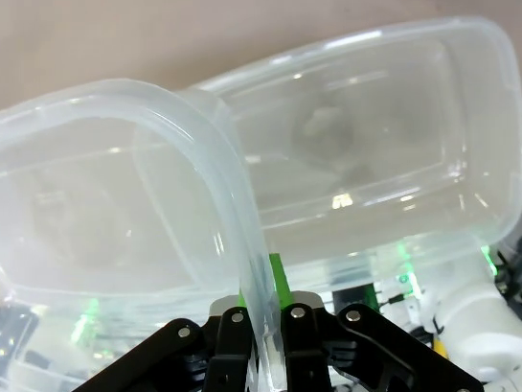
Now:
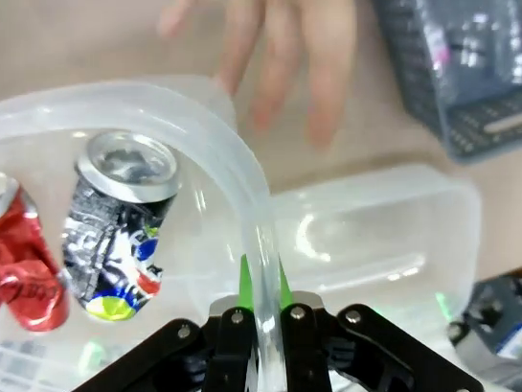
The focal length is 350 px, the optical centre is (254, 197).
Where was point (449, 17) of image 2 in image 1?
out of view
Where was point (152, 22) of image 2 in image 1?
out of view
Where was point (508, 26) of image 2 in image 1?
out of view
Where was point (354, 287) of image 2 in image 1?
[377, 206]
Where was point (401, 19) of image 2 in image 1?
out of view
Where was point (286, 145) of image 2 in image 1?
[273, 13]
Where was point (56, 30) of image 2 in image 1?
out of view
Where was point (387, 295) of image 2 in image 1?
[420, 221]
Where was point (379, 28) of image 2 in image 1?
out of view
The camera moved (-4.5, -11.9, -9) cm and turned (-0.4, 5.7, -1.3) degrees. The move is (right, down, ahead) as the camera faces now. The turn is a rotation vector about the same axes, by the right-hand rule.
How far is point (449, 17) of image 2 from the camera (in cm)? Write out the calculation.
In image 1: out of view, so can't triangulate
Depth ≈ 31.6 cm
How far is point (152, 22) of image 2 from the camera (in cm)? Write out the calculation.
In image 1: out of view, so can't triangulate
Depth ≈ 33.4 cm
